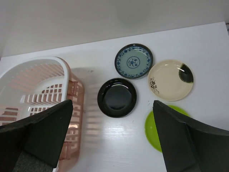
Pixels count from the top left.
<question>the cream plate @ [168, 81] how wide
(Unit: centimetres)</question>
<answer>15.0 centimetres.</answer>
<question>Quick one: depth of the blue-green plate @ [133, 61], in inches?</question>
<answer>22.1 inches.</answer>
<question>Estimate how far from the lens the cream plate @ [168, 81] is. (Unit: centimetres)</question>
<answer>50.2 centimetres.</answer>
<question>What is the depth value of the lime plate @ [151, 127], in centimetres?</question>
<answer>46.5 centimetres.</answer>
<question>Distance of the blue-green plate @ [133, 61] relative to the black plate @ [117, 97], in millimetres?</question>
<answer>160 millimetres.</answer>
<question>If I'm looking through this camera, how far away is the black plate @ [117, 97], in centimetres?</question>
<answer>52.9 centimetres.</answer>
